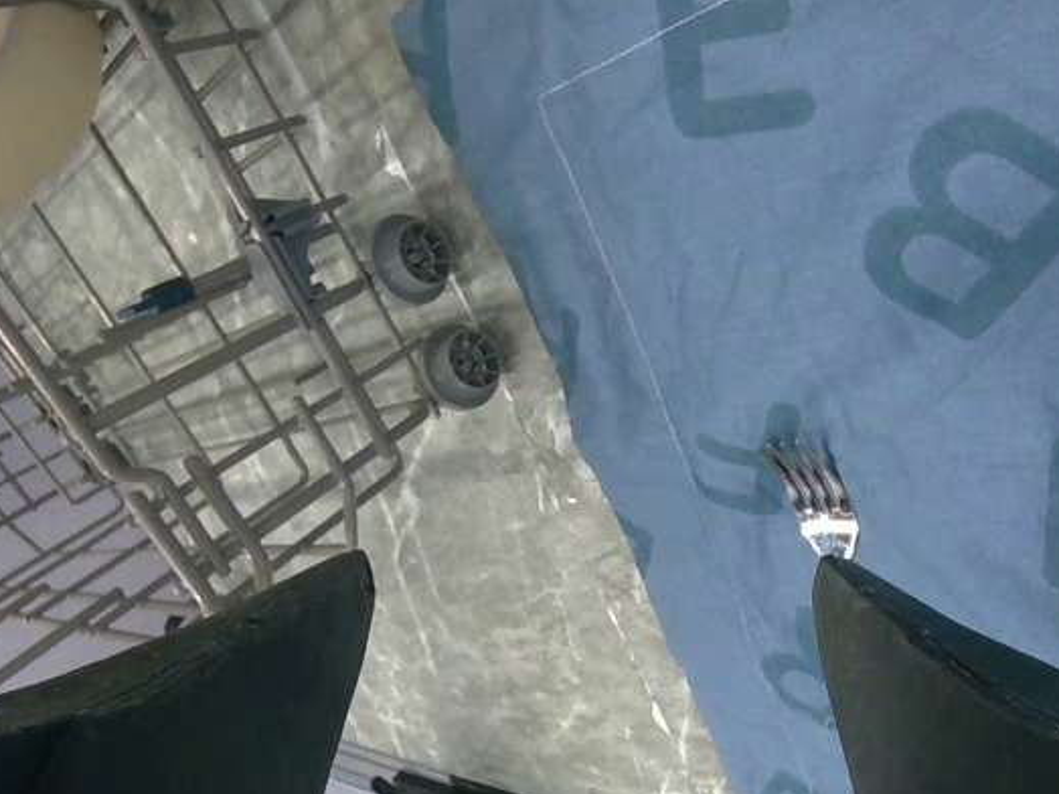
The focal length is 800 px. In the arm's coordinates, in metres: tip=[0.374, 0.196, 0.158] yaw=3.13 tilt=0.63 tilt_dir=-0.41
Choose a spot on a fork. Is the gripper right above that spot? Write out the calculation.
Fork: pixel (815, 491)
Where the gripper would land: (855, 313)
Offset right in the image ≈ -0.003 m
Offset up in the image ≈ -0.069 m
Image right, in the arm's axes = (cos(yaw), sin(yaw)) = (cos(3.13), sin(3.13)) = (-1.000, 0.012)
Image up, in the arm's axes = (-sin(yaw), cos(yaw)) = (-0.012, -1.000)
Move = offset right × image right + offset up × image up = -0.003 × (-1.000, 0.012) + (-0.069) × (-0.012, -1.000) = (0.004, 0.069) m
Goal = tip + move = (0.374, 0.196) + (0.004, 0.069) = (0.378, 0.265) m
Length of the move = √(0.004² + 0.069²) = 0.069 m
Lined up (within 0.02 m)? 0.069 ≥ 0.02, so no
